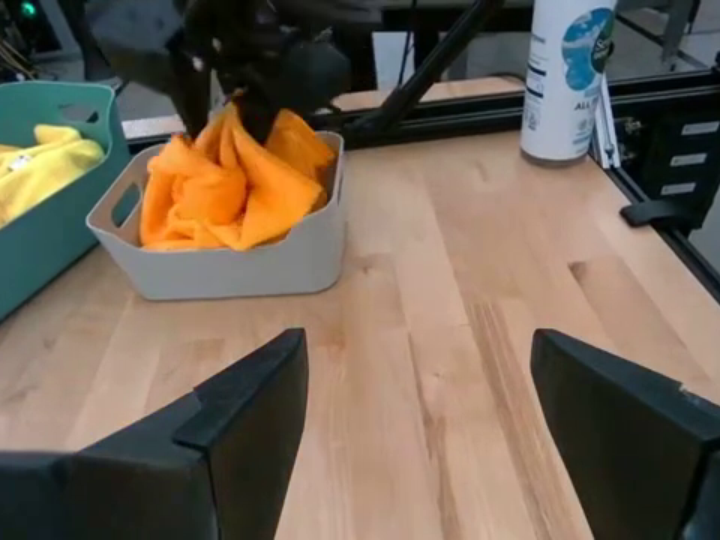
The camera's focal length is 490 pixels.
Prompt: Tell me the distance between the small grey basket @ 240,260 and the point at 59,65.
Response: 163.2 in

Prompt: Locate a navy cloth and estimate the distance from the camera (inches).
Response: This image doesn't seem to have a navy cloth in it.

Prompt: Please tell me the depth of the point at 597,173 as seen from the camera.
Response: 19.5 in

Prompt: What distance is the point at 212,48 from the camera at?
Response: 12.7 in

